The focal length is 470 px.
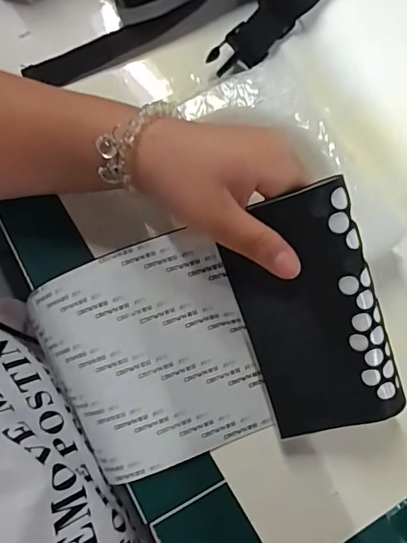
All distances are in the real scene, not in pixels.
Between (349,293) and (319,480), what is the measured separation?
0.127 m

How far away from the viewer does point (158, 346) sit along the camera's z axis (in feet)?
0.950

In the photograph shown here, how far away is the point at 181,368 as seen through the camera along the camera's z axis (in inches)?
11.40

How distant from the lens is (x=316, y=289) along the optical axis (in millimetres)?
252

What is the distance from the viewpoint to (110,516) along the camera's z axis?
27.4 centimetres

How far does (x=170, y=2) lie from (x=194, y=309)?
0.804 feet

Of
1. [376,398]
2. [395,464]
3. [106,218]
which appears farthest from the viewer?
[106,218]

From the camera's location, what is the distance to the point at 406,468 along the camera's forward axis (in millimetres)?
280

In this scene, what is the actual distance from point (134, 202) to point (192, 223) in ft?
0.277

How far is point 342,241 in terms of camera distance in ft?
0.770

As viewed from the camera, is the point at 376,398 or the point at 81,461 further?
the point at 81,461

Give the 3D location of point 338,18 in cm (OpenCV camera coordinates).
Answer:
(10.3, -19.3, 36.6)

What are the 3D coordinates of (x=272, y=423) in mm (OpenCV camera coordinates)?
(44, 97, 291)

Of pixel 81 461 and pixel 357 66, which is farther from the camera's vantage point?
pixel 357 66

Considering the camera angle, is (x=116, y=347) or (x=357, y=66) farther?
(x=357, y=66)

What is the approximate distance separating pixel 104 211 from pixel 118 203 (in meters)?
0.013

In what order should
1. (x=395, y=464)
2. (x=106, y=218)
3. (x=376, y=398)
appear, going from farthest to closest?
(x=106, y=218), (x=395, y=464), (x=376, y=398)

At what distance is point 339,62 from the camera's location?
0.356m

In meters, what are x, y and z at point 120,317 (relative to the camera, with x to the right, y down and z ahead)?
(-0.051, 0.029, 0.289)

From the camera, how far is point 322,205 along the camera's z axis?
23.2 cm

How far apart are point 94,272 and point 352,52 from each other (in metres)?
0.252

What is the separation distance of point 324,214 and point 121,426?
0.574ft

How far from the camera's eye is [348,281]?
0.239m
